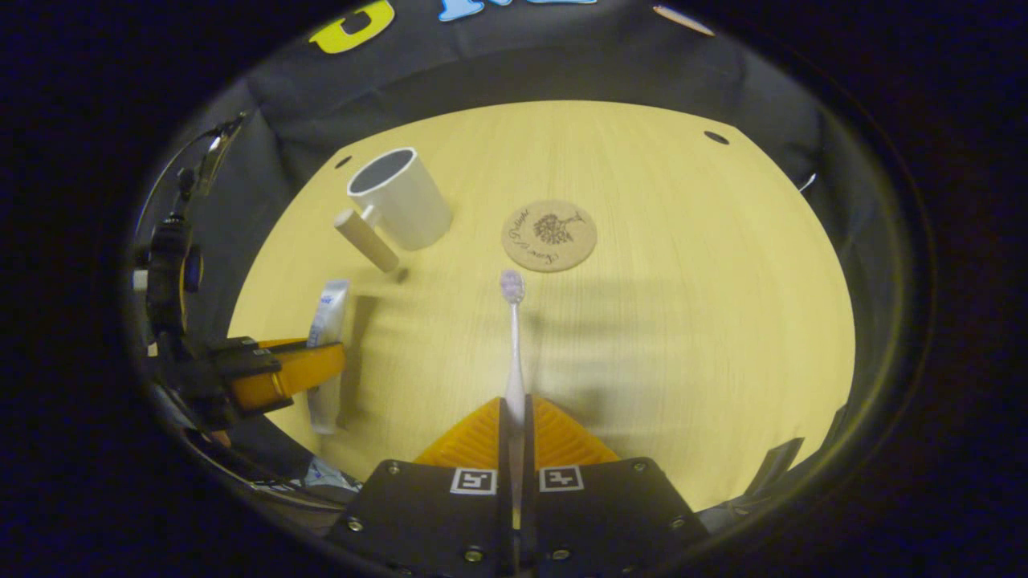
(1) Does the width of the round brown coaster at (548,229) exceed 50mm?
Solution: Yes.
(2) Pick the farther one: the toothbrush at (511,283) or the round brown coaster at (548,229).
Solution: round brown coaster
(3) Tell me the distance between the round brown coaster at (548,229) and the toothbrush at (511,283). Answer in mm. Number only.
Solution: 108
